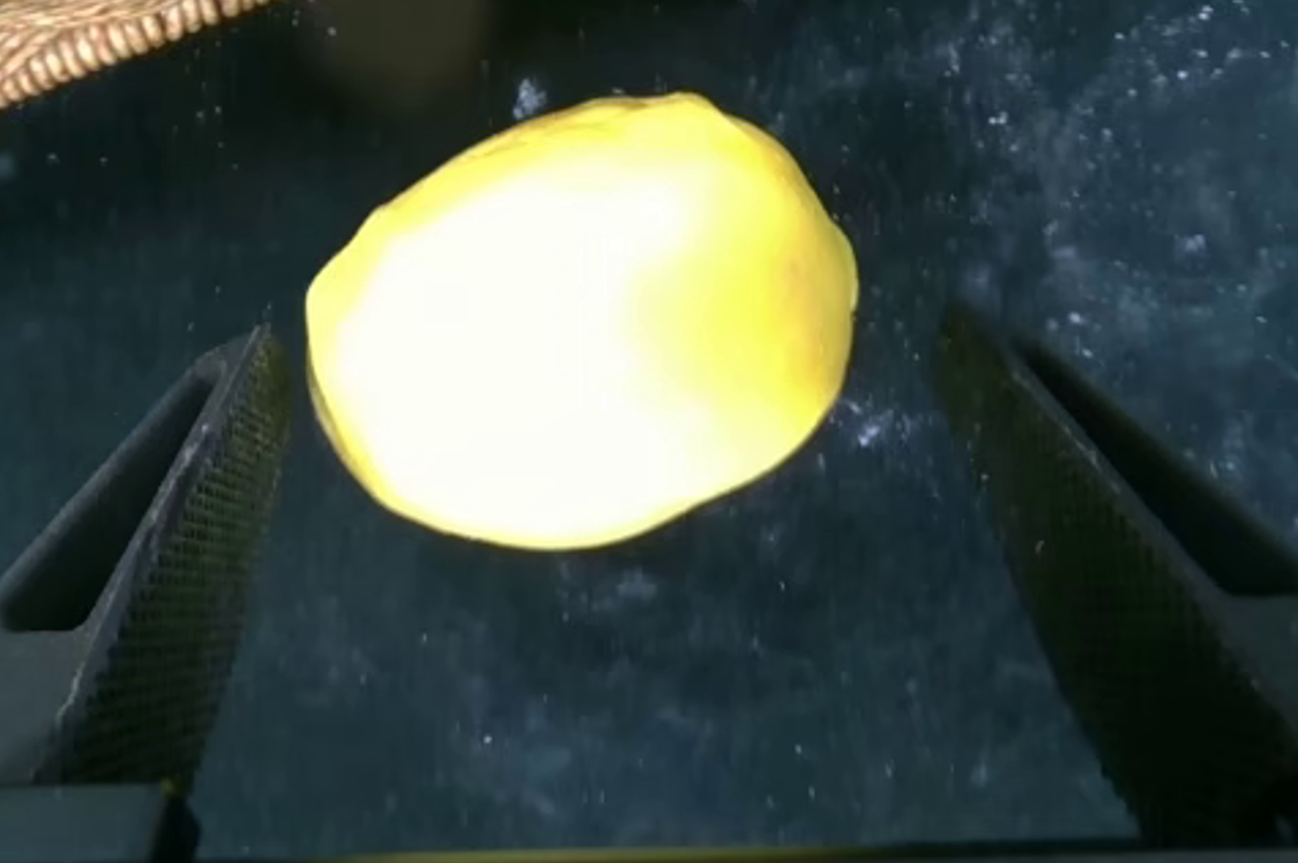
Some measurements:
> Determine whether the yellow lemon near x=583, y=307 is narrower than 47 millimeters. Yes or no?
no
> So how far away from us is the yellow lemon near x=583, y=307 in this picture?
roughly 106 millimeters
